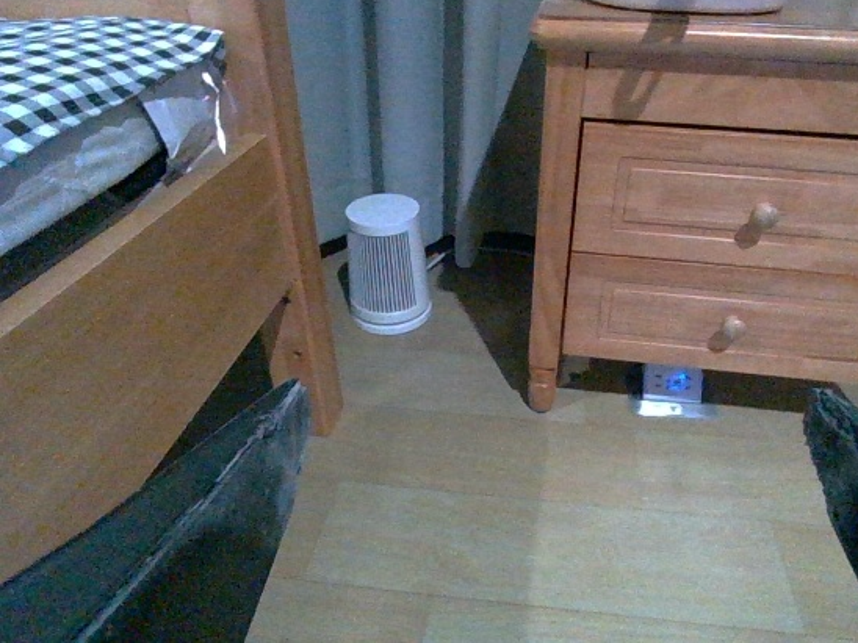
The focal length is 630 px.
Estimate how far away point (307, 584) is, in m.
0.635
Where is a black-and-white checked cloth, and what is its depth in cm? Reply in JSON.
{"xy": [68, 71], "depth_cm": 38.8}
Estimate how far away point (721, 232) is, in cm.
65.1
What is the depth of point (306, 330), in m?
0.663
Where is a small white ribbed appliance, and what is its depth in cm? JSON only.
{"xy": [387, 274], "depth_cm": 93.8}
